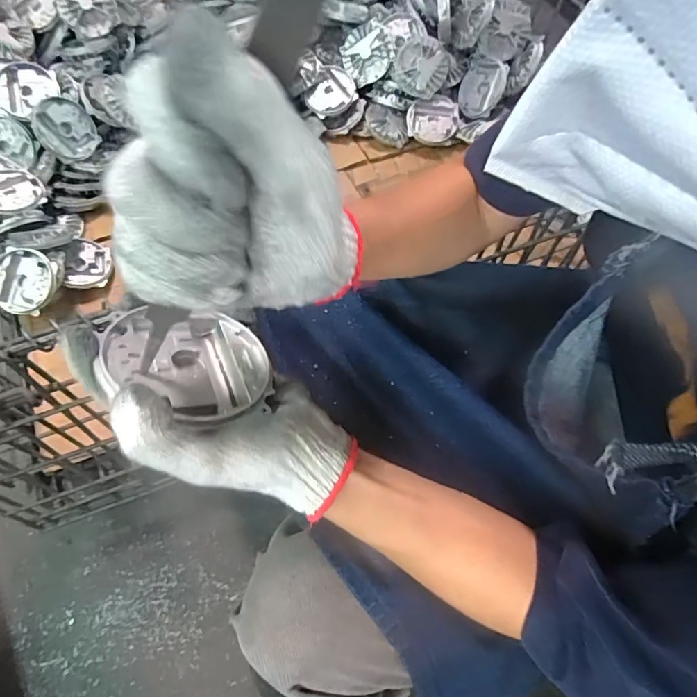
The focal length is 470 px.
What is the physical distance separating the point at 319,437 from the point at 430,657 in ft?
0.589

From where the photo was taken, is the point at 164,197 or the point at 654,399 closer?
the point at 164,197

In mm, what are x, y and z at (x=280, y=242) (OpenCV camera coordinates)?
(-29, -45, 200)

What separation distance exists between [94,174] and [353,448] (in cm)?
85.8

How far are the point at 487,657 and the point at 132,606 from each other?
61.5cm

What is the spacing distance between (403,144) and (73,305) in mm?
737

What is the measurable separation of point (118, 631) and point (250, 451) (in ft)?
2.183

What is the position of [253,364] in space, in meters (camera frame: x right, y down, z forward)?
(-0.066, 0.012, 0.319)

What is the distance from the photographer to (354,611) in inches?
12.27

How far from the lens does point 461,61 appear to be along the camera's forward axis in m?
0.998

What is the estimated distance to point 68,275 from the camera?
0.813 meters

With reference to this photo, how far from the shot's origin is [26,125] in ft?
2.809

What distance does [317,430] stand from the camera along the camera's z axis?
0.301m

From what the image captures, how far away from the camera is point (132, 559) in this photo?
75.1 centimetres

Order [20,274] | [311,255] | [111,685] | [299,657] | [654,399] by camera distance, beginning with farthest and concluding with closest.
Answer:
[20,274]
[111,685]
[654,399]
[299,657]
[311,255]

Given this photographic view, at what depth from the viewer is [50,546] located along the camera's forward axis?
0.754 m

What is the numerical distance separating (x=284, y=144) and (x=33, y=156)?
0.968 meters

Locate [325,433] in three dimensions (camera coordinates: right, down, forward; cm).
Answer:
(-1.6, 5.6, 30.3)

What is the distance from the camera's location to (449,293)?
470 millimetres

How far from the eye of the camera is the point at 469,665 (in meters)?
0.343

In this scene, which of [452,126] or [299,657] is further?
[452,126]

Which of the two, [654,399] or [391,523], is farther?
[654,399]

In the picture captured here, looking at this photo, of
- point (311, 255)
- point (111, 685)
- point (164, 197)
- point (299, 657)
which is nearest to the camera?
point (164, 197)
